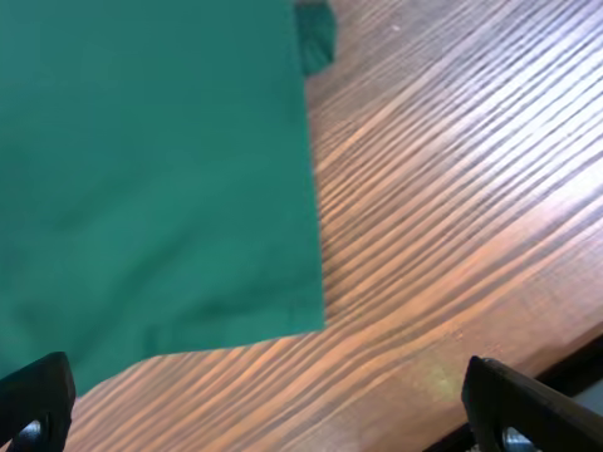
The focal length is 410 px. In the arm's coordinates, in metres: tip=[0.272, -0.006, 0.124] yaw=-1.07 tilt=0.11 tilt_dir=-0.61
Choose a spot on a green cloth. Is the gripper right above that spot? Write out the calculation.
Green cloth: pixel (98, 217)
Spot straight below the gripper: (253, 196)
Gap right in the picture ≈ -0.083 m
Gap up in the picture ≈ -0.010 m
Picture right, in the arm's axes = (cos(yaw), sin(yaw)) = (cos(-1.07), sin(-1.07)) = (0.480, -0.877)
Picture up, in the arm's axes = (-sin(yaw), cos(yaw)) = (0.877, 0.480)
Move = gap right × picture right + gap up × picture up = -0.083 × (0.480, -0.877) + (-0.010) × (0.877, 0.480) = (-0.049, 0.068) m
New position = tip + move = (0.272, -0.006) + (-0.049, 0.068) = (0.223, 0.062) m
Length of the move = √((-0.049)² + 0.068²) = 0.084 m
Lined up (within 0.02 m)? 0.084 ≥ 0.02, so no
